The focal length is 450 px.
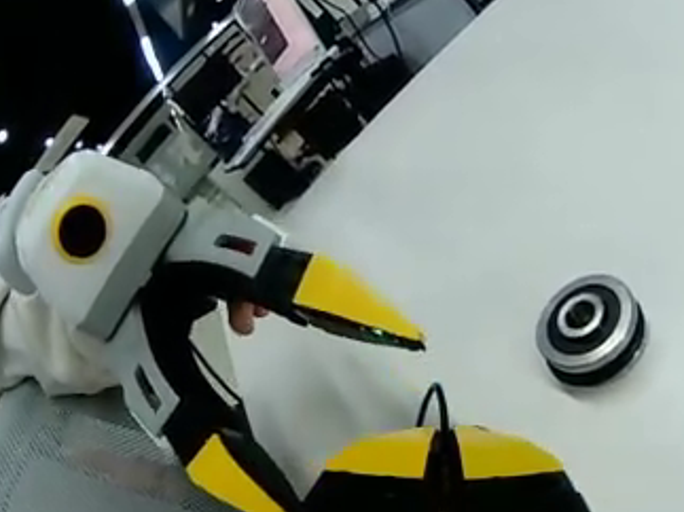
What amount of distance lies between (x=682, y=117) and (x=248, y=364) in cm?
39.4

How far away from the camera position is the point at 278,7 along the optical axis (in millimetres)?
740

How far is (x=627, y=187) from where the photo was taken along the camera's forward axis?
0.629 ft

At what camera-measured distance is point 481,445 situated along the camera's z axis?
0.305ft

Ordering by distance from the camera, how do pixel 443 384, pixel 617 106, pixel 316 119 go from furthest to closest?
pixel 316 119
pixel 617 106
pixel 443 384

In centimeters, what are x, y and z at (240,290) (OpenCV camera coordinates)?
(-4.1, 1.4, 17.8)

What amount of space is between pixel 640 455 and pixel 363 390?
165 mm

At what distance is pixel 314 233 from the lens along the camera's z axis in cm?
51.1

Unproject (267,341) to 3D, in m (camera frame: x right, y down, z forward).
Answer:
(-0.070, 0.079, 0.406)

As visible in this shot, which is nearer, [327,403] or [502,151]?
[327,403]

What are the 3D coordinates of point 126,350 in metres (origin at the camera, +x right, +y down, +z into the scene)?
(-0.098, 0.043, 0.182)

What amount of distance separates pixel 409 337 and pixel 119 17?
199.66 inches

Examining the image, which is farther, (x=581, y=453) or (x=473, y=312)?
(x=473, y=312)

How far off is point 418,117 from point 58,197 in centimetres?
44.5

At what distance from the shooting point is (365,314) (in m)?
0.14

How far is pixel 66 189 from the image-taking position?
0.16 meters

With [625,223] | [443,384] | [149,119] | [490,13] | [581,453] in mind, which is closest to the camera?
[581,453]

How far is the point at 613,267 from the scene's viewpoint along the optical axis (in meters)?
0.17

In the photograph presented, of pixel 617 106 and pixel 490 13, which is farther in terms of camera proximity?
pixel 490 13

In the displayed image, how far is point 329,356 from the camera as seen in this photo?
1.011 ft

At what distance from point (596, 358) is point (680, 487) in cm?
5.6

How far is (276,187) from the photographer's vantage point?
4.15 m

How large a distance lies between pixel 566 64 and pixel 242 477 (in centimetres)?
38.3
